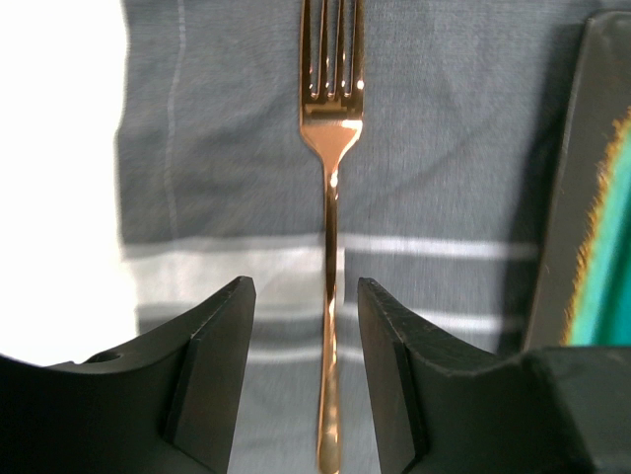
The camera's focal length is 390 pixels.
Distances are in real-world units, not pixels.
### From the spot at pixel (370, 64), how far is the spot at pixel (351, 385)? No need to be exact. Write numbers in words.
Five inches

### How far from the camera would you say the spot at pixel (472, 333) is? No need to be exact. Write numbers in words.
Six inches

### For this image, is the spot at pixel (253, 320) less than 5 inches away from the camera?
Nope

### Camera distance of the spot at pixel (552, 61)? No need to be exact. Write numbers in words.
Five inches

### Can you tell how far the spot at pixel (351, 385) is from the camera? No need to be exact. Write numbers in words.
Seven inches

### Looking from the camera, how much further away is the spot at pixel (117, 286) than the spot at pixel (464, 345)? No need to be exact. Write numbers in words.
Three inches

